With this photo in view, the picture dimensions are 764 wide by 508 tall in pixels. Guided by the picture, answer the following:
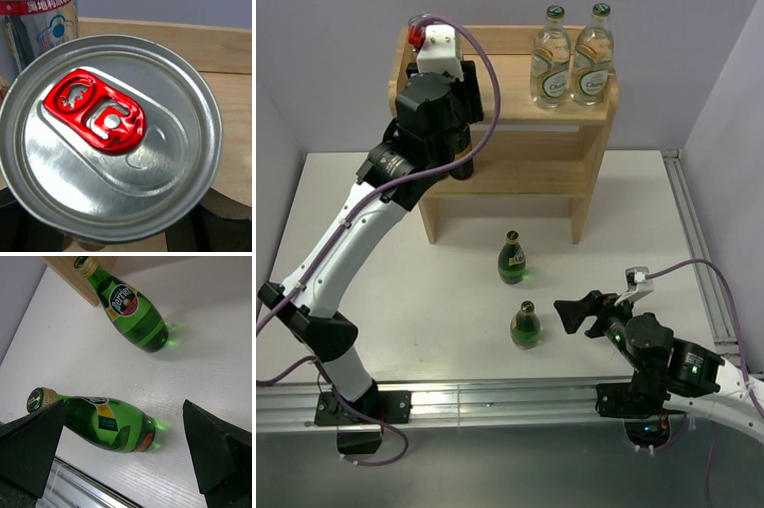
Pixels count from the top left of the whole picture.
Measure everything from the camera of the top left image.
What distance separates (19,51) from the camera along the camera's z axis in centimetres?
11.4

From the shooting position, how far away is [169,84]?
0.091 m

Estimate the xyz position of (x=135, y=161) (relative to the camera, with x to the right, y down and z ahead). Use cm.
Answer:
(0.3, 1.2, 7.8)

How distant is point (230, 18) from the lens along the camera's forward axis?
42.4cm

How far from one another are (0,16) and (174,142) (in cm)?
8.8

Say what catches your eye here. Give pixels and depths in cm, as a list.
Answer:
- shelf (238, 43): 27.7 cm
- slim silver can (110, 135): 7.9 cm

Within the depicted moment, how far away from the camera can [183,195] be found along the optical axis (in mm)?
75

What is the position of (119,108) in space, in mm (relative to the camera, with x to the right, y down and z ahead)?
(-2, -6, 84)

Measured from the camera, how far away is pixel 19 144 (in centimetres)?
8.0

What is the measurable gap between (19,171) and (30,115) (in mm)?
20

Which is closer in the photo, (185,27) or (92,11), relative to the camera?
(185,27)

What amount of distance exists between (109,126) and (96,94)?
0.013 metres

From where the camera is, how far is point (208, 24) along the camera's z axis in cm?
42.7

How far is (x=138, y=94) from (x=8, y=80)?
0.078 meters

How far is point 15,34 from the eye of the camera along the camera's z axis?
4.20 inches

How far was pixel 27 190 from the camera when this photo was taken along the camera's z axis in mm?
74

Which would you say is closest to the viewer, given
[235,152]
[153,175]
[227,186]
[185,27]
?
[153,175]

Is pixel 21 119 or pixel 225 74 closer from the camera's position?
pixel 21 119
